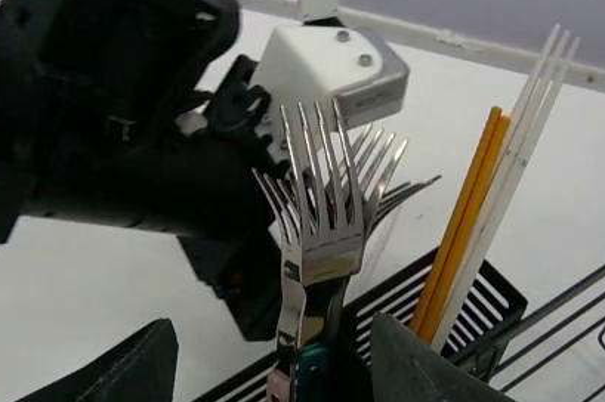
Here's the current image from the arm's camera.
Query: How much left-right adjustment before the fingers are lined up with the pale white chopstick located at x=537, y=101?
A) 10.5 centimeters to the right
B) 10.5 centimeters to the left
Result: A
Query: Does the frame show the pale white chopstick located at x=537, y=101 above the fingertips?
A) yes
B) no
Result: A
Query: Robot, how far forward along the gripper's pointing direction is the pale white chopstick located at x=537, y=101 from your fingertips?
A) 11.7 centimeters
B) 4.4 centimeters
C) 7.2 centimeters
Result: A
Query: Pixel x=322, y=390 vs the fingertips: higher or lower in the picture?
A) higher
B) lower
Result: B
